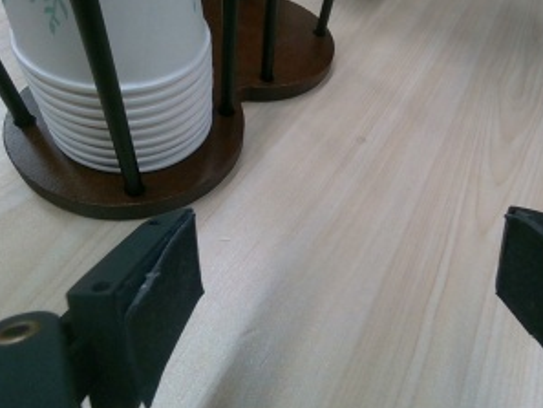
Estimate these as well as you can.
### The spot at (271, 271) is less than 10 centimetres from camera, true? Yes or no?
No

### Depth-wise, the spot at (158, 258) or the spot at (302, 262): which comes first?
The spot at (158, 258) sits closer.

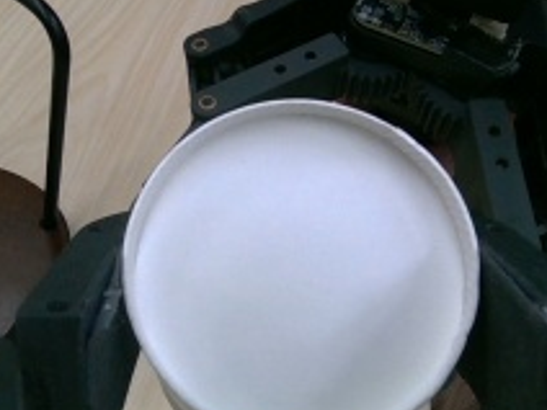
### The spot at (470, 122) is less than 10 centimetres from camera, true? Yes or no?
No

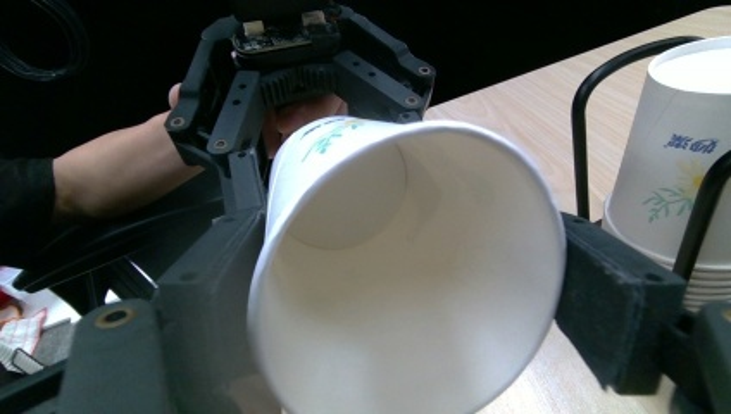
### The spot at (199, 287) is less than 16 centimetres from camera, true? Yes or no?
Yes

